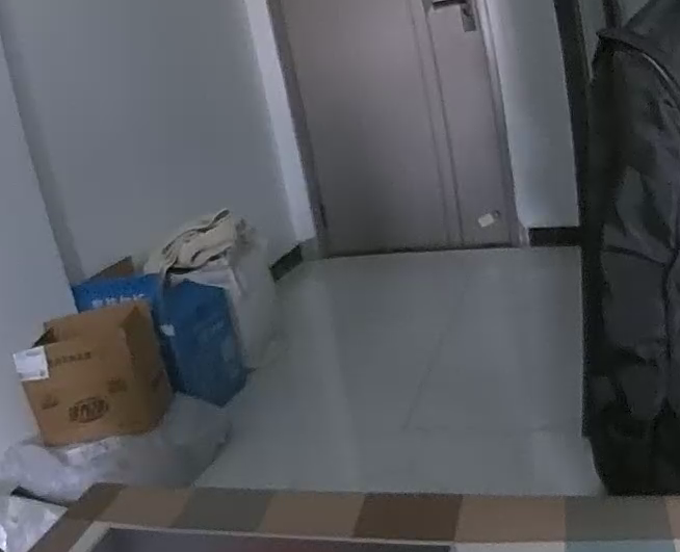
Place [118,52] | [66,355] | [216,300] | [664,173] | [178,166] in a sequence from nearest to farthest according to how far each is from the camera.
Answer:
[664,173]
[66,355]
[216,300]
[118,52]
[178,166]

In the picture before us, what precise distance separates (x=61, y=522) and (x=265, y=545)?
0.229 meters

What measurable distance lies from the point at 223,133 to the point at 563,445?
5.251ft

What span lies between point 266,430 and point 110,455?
378 millimetres

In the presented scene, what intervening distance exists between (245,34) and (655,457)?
92.54 inches

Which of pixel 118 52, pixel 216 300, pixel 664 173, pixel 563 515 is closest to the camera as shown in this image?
pixel 563 515

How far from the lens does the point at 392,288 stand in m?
2.223

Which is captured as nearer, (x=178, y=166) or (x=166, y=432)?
(x=166, y=432)

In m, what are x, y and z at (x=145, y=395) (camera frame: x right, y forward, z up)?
(-0.380, 1.195, -0.223)

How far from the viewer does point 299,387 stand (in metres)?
1.579

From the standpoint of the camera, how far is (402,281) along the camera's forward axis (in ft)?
7.505

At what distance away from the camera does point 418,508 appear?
37.1 centimetres

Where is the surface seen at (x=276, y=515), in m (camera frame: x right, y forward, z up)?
(-0.041, 0.390, -0.153)

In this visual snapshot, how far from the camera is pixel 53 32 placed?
1439 millimetres

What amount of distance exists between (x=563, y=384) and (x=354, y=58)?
1.633m

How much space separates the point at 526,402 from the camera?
1327 millimetres

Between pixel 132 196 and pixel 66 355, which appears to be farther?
pixel 132 196

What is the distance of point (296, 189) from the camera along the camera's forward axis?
2.703 m

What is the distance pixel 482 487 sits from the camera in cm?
105.8

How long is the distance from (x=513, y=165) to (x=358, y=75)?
69.7 cm

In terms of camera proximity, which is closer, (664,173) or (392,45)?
(664,173)

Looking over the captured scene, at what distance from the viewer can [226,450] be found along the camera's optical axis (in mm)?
1317

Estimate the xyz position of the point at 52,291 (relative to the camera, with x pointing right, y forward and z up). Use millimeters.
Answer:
(-648, 1364, -8)
